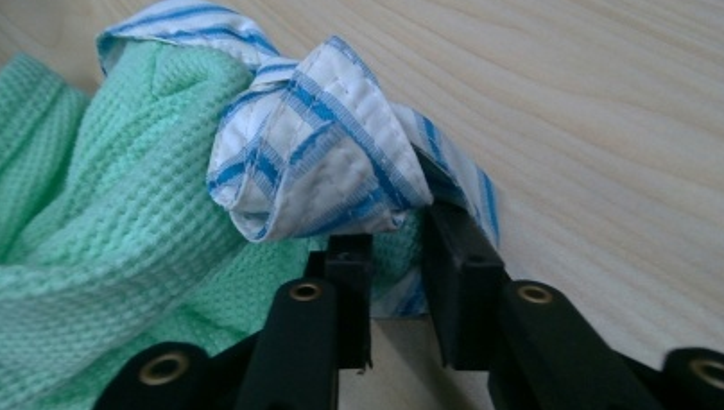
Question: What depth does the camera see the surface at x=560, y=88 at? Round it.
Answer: Around 0.14 metres

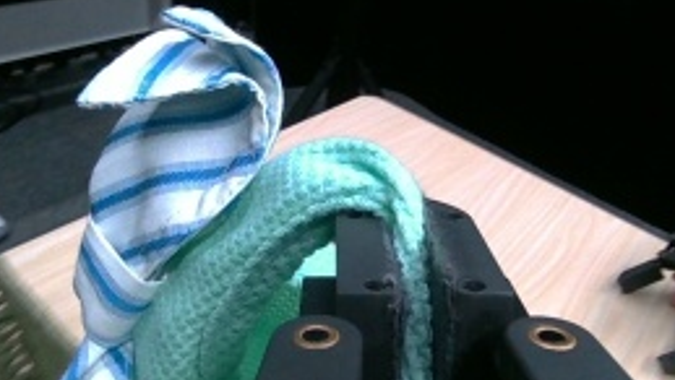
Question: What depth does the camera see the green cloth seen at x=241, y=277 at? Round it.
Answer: Around 0.10 metres

